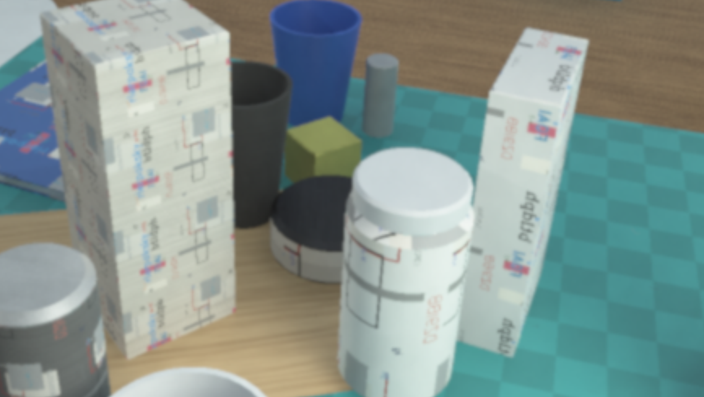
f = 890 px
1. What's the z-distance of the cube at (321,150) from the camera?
64.8 centimeters
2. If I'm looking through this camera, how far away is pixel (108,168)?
45.1 centimeters
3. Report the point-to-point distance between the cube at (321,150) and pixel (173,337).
18.0 centimeters
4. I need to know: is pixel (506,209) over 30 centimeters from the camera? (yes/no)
yes
